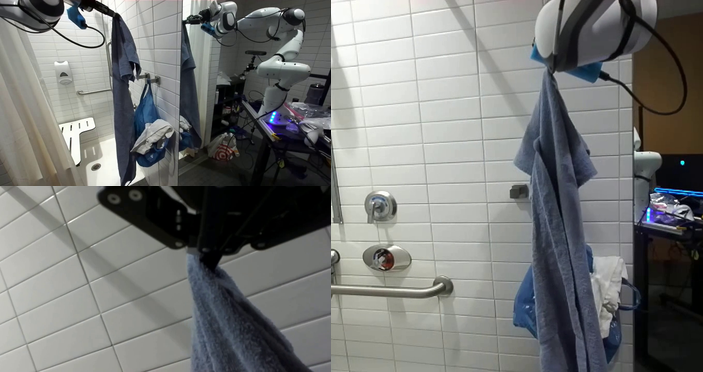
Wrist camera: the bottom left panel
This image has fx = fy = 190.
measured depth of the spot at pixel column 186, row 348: 399 mm
